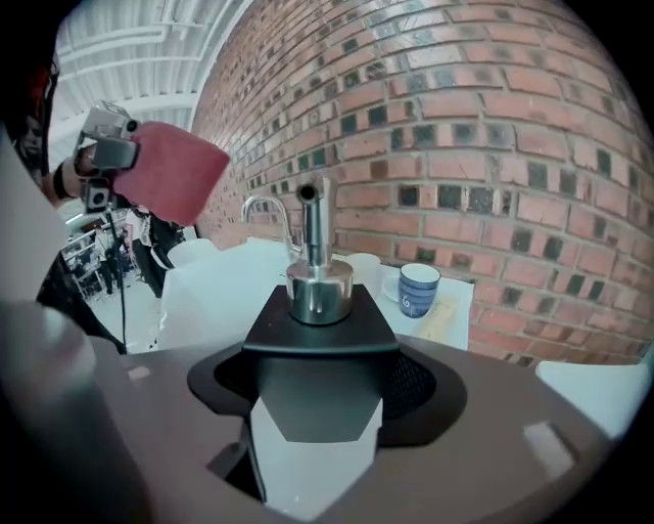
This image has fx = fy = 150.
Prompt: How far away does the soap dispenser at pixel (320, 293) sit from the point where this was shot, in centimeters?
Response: Depth: 8.0 centimeters.

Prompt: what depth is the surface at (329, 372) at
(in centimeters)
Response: Estimated at 7.0 centimeters.

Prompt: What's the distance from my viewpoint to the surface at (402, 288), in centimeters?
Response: That's 27.1 centimeters.

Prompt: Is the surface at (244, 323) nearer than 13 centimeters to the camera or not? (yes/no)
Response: No.

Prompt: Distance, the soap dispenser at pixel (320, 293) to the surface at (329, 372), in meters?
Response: Approximately 0.043 meters.

